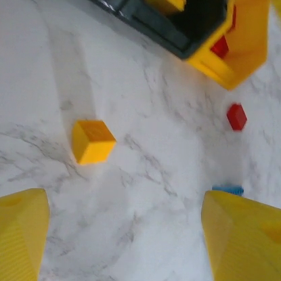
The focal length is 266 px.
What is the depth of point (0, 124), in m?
0.216
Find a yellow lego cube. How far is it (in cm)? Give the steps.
Pixel: (91, 141)
Opposite edges: (72, 142), (115, 142)
Size in pixels = 115 - 72 = 43 px
Actual size ~ 4.2 cm
Distance = focal length * actual size / size in pixels = 266 * 4.2 / 43 = 26.0 cm
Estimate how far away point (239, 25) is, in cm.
41.9
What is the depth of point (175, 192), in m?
0.363
